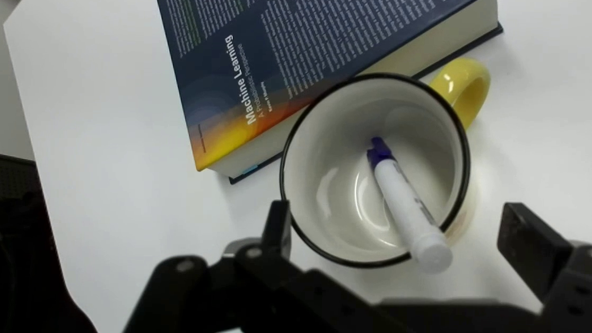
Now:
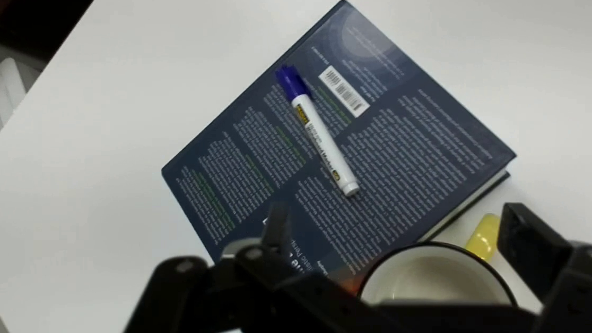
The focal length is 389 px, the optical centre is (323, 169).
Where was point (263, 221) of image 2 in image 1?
[226, 39]
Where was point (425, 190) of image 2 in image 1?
[386, 17]
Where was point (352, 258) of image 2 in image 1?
[293, 82]
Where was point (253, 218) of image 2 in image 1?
[218, 34]
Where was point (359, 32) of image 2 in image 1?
out of view
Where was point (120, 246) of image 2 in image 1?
[119, 66]
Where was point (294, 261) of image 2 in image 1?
[241, 80]
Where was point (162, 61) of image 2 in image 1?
out of view
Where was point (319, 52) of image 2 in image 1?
out of view
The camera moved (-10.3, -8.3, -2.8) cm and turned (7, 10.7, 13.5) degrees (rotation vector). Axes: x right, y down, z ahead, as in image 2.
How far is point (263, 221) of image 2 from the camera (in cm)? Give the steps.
Same point in image 1: (226, 39)
Lens distortion: small
Without the rotation = (226, 39) rotated by (-7, -10.7, -13.5) degrees = (125, 118)
Shift in x = 125 − 263 = -138 px
Pixels from centre = 125 − 323 = -198 px
Depth = (focal length × move right − pixels from centre × move ahead) / shift = (389 × (-10.3) − (-198) × (-2.8)) / (-138) = (-4006.7 − 554.4) / (-138) = -4561.1 / (-138) = 33.1 cm
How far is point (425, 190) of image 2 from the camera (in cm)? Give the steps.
Same point in image 1: (386, 17)
Lens distortion: small
Without the rotation = (386, 17) rotated by (-7, -10.7, -13.5) degrees = (282, 68)
Shift in x = 282 − 425 = -143 px
Pixels from centre = 282 − 323 = -41 px
Depth = (focal length × move right − pixels from centre × move ahead) / shift = (389 × (-10.3) − (-41) × (-2.8)) / (-143) = (-4006.7 − 114.8) / (-143) = -4121.5 / (-143) = 28.8 cm
